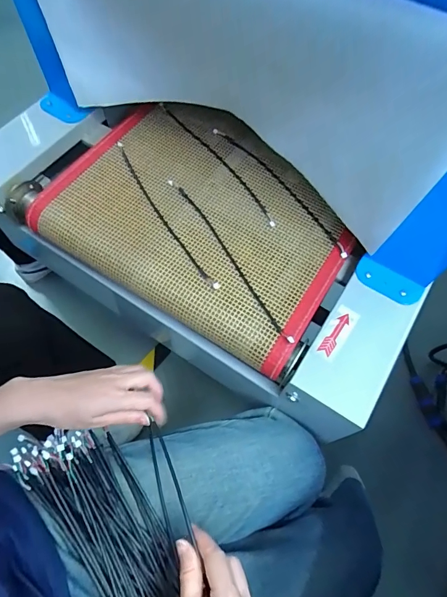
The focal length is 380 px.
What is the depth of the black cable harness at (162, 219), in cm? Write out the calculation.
Edges: (117, 145), (216, 289)
Real size ≈ 23.4 cm
Apparent size = √((216 − 117)² + (289 − 145)²) = 175 px
Depth = focal length × real size ÷ apparent size = 380 × 23.4 ÷ 175 = 50.8 cm
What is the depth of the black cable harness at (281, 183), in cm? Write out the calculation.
Edges: (215, 128), (348, 257)
Real size ≈ 26.3 cm
Apparent size = √((348 − 215)² + (257 − 128)²) = 185 px
Depth = focal length × real size ÷ apparent size = 380 × 26.3 ÷ 185 = 54.0 cm
